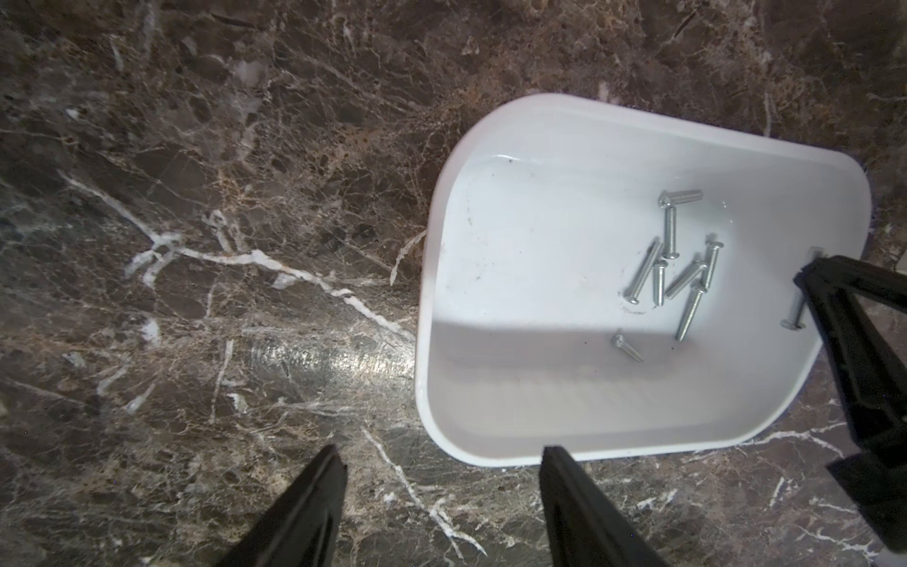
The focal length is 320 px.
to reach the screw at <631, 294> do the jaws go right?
yes
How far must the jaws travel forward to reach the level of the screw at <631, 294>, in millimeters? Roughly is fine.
approximately 130 mm
